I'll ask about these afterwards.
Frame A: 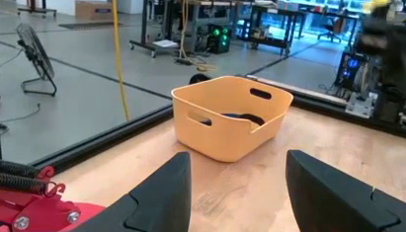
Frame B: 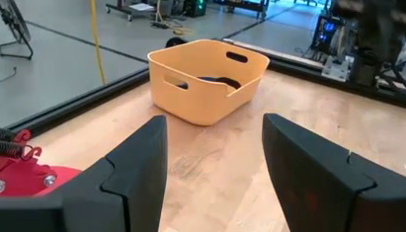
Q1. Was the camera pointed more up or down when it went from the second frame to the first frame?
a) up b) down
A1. a) up

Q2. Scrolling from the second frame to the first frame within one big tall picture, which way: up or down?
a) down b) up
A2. b) up

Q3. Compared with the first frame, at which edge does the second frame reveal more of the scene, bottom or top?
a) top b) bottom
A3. b) bottom

